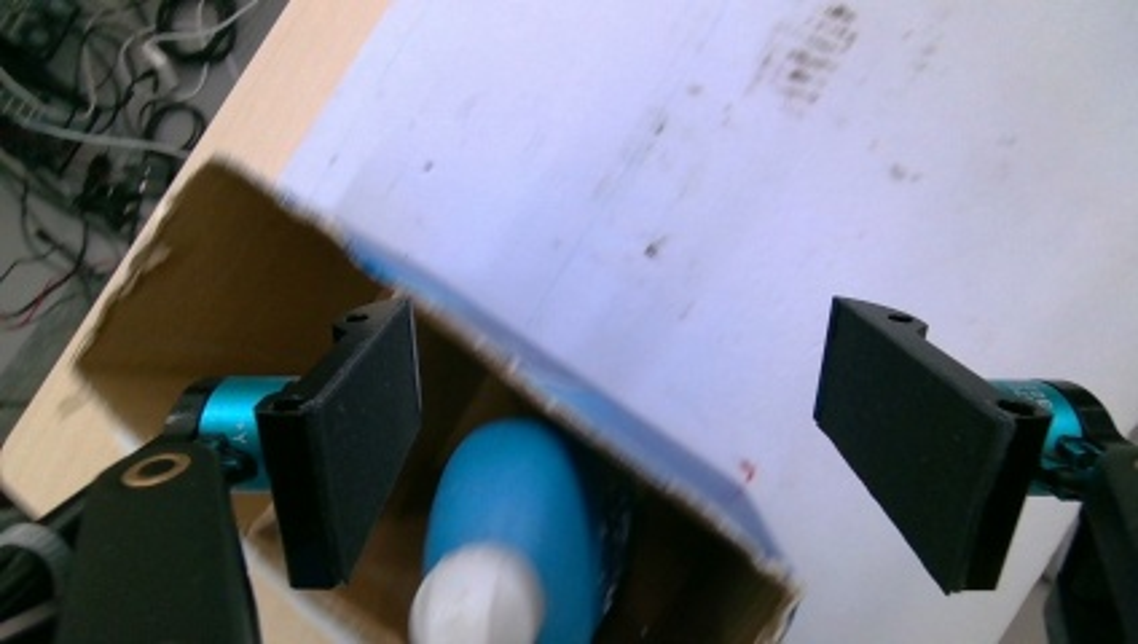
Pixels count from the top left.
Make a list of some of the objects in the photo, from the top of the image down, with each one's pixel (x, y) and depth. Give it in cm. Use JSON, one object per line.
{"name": "black cable", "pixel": [216, 49], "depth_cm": 122.0}
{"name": "black cable", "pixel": [159, 111], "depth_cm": 122.6}
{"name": "black cable", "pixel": [30, 237], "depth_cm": 125.4}
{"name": "blue bottle", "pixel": [527, 535], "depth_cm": 17.0}

